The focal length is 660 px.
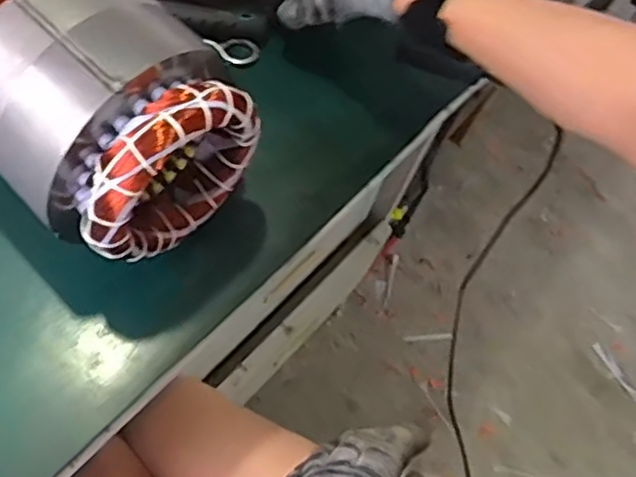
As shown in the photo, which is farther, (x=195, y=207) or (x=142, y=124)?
(x=195, y=207)

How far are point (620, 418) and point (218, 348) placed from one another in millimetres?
842

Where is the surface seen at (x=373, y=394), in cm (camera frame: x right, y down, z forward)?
(8.3, 25.9, 118.4)

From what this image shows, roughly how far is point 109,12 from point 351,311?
923mm

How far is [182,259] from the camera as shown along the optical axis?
0.46 m

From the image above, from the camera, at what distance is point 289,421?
1115mm

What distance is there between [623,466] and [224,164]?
1084 mm

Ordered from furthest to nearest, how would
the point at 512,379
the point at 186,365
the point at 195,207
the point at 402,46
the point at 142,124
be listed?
the point at 512,379 > the point at 186,365 > the point at 402,46 > the point at 195,207 > the point at 142,124

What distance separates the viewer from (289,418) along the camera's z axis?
111.7 centimetres

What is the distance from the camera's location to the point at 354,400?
1.17m

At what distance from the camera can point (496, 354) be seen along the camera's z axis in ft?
4.31

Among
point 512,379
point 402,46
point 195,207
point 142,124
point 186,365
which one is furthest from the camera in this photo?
point 512,379

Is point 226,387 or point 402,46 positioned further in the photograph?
point 226,387

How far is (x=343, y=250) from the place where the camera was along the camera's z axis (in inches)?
35.20

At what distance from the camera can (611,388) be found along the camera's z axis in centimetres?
131.8

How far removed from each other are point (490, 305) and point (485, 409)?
19.4 cm

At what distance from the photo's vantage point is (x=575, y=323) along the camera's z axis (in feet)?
4.51

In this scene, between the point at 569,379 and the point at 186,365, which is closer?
the point at 186,365

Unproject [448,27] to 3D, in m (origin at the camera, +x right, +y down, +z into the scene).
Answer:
(0.088, -0.148, 0.462)

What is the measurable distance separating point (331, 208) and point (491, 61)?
15.7 centimetres

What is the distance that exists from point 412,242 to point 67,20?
44.51 inches

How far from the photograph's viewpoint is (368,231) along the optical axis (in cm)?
92.8

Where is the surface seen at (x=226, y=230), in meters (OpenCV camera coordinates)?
(-0.069, -0.007, 0.478)
